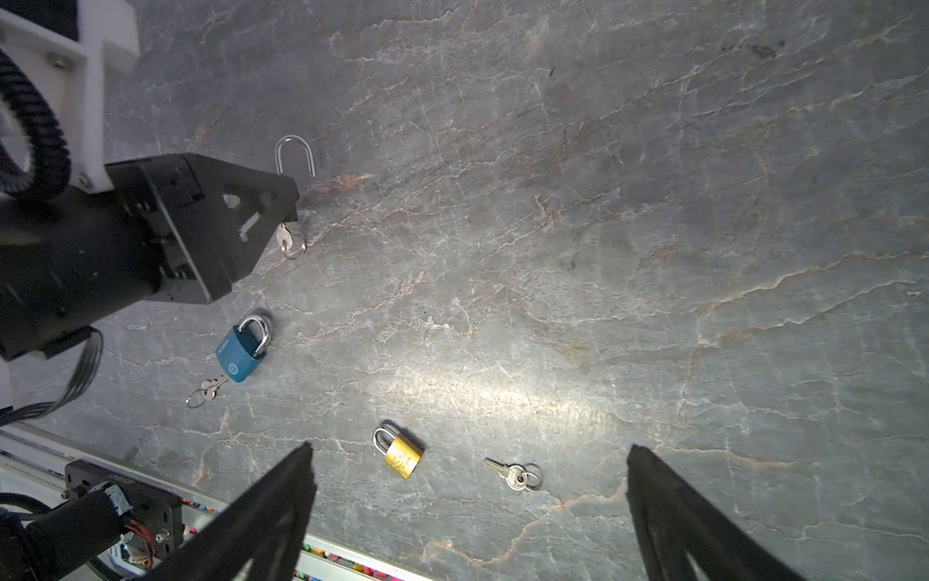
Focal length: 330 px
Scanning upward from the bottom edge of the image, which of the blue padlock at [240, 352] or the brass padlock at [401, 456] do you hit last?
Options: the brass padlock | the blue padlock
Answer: the blue padlock
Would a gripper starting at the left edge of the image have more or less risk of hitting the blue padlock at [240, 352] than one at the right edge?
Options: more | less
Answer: more
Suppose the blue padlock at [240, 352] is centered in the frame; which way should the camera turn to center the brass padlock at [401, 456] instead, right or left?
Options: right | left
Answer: right
